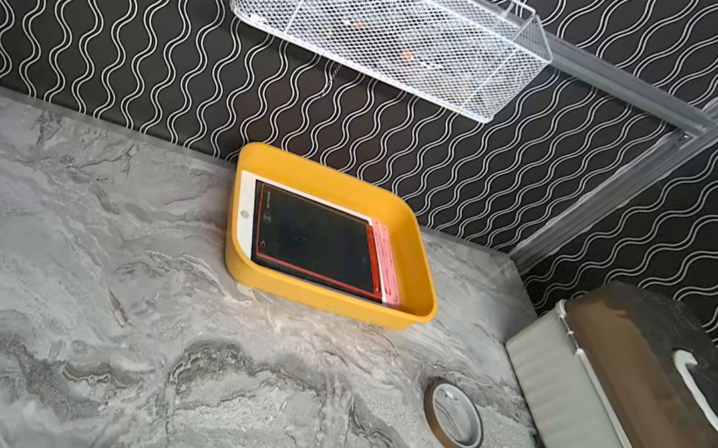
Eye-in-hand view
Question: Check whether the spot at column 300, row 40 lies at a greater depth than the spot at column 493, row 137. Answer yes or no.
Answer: No

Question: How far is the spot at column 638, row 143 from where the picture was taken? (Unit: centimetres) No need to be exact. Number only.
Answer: 92

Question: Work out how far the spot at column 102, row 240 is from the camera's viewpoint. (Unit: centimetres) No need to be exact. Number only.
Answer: 50

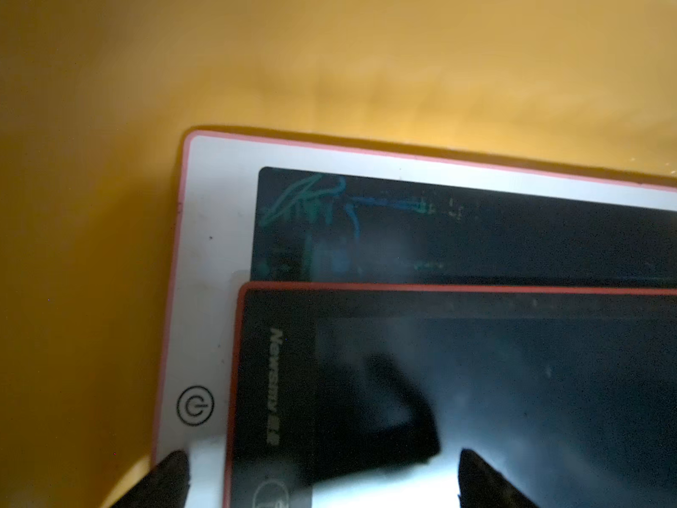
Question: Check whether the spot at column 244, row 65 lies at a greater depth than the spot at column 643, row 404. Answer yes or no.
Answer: No

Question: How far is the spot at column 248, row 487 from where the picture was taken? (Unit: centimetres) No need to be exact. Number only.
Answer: 10

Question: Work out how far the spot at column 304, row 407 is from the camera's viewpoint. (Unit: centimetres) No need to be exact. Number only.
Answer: 10

